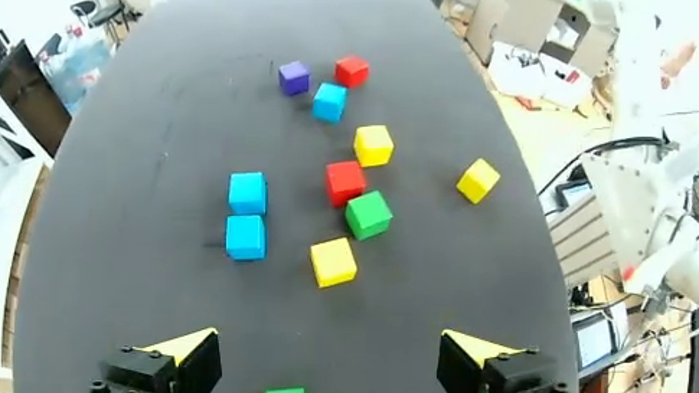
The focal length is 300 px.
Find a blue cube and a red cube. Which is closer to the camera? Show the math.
Blue cube: pixel (245, 232), depth ~ 25.7 cm
Red cube: pixel (345, 174), depth ~ 28.4 cm
Depths: 25.7 < 28.4
Closer to the camera: blue cube
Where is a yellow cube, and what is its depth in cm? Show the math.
Location: (332, 256)
Edge pixels: (328, 241), (339, 283)
Size in the image = sqrt((339 - 328)**2 + (283 - 241)**2) = 43 px
Physical size ~ 3.6 cm
Depth = focal length * physical size / size in the image = 300 * 3.6 / 43 = 25.1 cm
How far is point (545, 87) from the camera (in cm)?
148.5
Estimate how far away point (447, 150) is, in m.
0.342
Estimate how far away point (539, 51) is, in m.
1.524
